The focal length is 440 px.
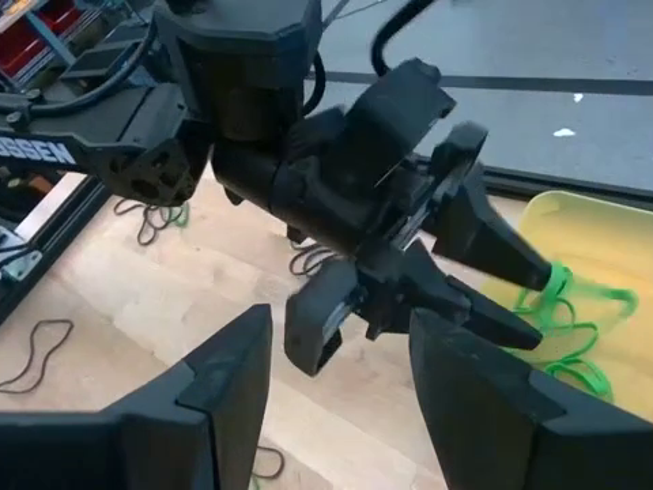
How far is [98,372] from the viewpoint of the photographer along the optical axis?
1.624 feet

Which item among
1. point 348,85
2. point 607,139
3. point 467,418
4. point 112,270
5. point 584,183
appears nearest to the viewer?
point 467,418

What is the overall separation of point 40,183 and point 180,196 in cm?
208.8

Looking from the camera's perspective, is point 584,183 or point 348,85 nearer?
point 584,183

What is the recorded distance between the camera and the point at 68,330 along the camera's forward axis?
55.7 cm

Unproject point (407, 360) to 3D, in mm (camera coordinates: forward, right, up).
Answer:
(377, 68, -97)

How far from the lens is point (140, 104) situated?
259mm

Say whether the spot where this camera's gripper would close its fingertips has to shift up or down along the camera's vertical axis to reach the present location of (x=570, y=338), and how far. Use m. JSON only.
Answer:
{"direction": "down", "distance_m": 0.051}

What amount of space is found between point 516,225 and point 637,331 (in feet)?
0.414

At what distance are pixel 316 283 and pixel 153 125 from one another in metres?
0.138

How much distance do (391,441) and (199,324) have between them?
0.245m

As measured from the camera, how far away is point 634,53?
1.638 meters

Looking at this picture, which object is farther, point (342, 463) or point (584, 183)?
point (584, 183)

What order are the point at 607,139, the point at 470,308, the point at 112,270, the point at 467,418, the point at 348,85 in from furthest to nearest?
the point at 348,85
the point at 607,139
the point at 112,270
the point at 470,308
the point at 467,418

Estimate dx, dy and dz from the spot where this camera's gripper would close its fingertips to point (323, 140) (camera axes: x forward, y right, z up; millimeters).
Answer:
(113, -6, 71)

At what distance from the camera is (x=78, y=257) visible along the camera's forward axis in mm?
644

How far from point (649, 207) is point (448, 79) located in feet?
5.746

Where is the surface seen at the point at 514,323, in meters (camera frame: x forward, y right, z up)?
(0.212, 0.088, -0.037)

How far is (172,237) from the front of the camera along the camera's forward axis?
588 millimetres

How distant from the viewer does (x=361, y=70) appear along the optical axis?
223.0cm

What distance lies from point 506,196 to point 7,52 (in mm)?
4186

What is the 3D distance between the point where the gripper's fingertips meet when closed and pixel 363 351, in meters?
0.297

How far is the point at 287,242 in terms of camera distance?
1.649 feet

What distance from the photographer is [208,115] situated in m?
0.225

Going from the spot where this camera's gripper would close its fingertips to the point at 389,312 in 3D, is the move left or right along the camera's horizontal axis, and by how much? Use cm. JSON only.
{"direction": "right", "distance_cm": 2.6}

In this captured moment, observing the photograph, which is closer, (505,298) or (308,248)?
(505,298)

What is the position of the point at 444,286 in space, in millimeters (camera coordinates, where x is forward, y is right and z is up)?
(211, 55, -20)
